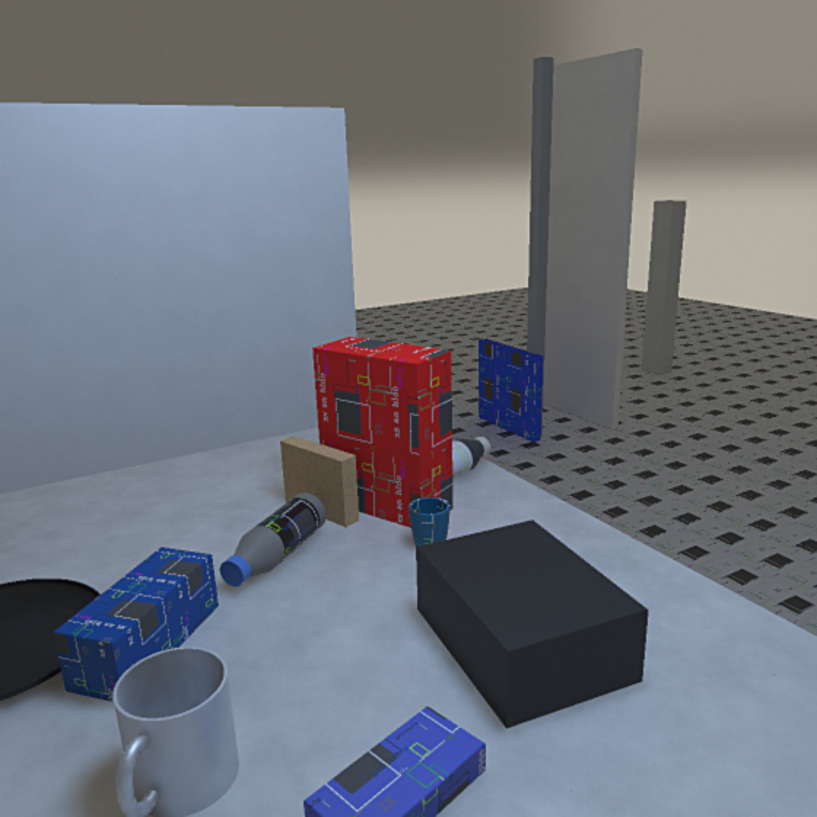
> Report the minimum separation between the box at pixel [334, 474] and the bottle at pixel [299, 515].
2.2 centimeters.
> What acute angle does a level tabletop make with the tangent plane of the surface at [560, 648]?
90 deg.
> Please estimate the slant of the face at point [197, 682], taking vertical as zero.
0 deg.
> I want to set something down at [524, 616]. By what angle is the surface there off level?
0 deg.
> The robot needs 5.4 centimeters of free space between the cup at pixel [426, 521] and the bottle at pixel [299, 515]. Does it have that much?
Yes.
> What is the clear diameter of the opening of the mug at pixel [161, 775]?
7.2 centimeters.
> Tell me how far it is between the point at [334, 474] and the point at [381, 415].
9.5 centimeters.
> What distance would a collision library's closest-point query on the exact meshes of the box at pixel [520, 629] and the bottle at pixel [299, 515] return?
16.7 centimeters.
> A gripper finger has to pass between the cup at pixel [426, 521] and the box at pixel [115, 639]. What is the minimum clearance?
22.4 centimeters.
